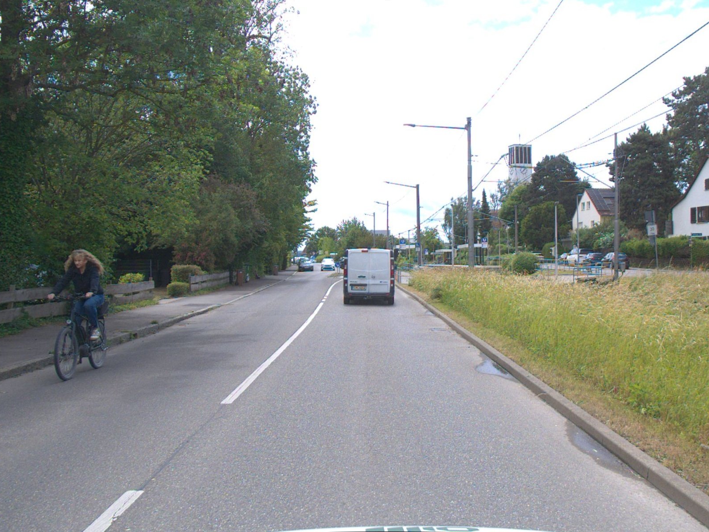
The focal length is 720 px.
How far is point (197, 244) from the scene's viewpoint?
1451 inches

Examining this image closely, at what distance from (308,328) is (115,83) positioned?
7.26 metres

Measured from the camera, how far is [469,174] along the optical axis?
40201mm

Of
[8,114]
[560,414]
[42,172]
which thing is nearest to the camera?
[560,414]

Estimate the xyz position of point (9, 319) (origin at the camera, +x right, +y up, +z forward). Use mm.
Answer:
(-7163, -1052, 15177)

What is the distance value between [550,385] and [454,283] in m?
14.6

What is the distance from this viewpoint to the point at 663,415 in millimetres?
6594

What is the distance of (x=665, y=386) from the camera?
22.4ft

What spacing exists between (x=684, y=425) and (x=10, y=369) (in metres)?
9.04

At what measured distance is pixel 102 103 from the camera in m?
20.8

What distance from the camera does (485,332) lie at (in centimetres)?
1413

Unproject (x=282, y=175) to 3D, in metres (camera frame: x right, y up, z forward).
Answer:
(-4.94, 5.91, 49.22)

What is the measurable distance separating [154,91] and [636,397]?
1359cm

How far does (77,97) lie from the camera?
1937 cm

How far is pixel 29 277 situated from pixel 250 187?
2635 cm

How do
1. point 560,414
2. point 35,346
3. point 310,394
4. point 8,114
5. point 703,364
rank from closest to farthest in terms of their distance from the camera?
point 703,364, point 560,414, point 310,394, point 35,346, point 8,114

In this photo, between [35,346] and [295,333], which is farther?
[295,333]

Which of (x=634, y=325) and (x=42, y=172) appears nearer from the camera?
(x=634, y=325)

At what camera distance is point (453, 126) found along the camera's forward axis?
40230 mm

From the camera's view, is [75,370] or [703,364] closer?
[703,364]

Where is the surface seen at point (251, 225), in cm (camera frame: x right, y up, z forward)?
(-546, 204, 3816)

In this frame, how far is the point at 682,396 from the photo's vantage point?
6.52 m

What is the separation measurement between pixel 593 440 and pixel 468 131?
3550 centimetres
